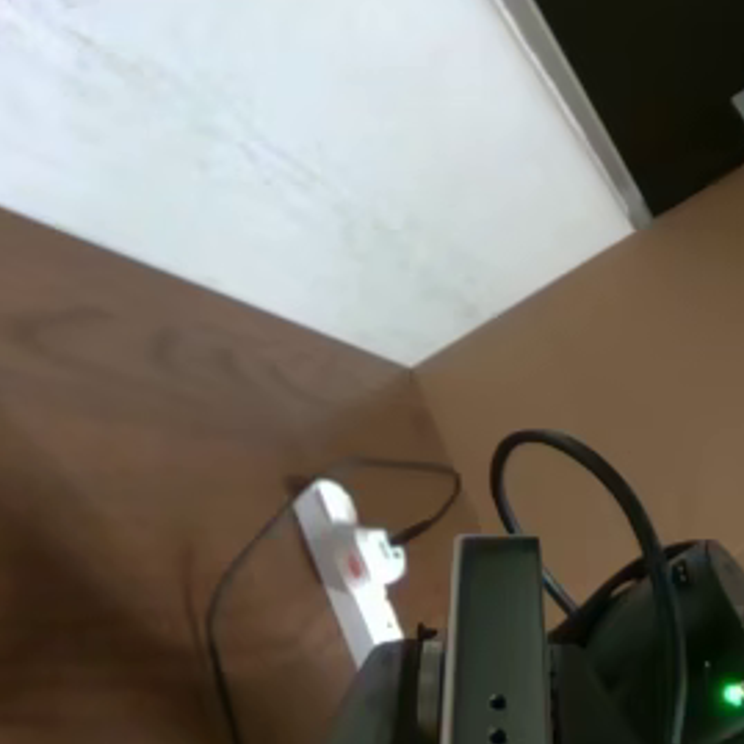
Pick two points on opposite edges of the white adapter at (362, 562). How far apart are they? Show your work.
Actual size ≈ 7.1 cm
Edge pixels: (321, 580), (400, 548)
Apparent size = sqrt((400 - 321)^2 + (580 - 548)^2) = 85 px
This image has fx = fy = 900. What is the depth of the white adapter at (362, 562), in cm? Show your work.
Depth = focal length * actual size / apparent size = 900 * 7.1 / 85 = 75.2 cm
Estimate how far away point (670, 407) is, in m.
1.110
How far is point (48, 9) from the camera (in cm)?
50.5
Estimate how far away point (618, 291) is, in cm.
116.4
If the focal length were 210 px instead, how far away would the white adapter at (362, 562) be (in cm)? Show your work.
Depth = focal length * actual size / apparent size = 210 * 7.1 / 85 = 17.5 cm
